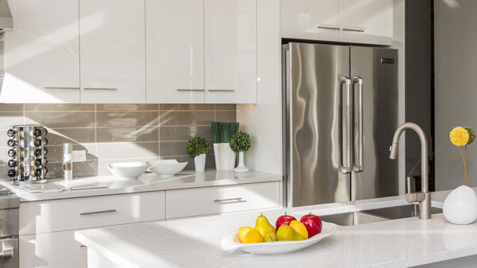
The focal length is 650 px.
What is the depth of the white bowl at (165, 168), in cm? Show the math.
Edges: (147, 164), (187, 162)
Actual size ≈ 23.6 cm
Size in pixels = √((187 − 147)² + (164 − 162)²) = 40 px
Depth = focal length × actual size / size in pixels = 650 × 23.6 / 40 = 383.5 cm
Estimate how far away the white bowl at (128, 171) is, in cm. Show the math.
Edges: (108, 169), (148, 167)
Actual size ≈ 22.2 cm
Size in pixels = √((148 − 108)² + (169 − 167)²) = 40 px
Depth = focal length × actual size / size in pixels = 650 × 22.2 / 40 = 360.8 cm
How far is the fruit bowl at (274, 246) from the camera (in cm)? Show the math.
Edges: (220, 245), (331, 234)
Actual size ≈ 32.6 cm
Size in pixels = √((331 − 220)² + (245 − 234)²) = 112 px
Depth = focal length × actual size / size in pixels = 650 × 32.6 / 112 = 189.2 cm
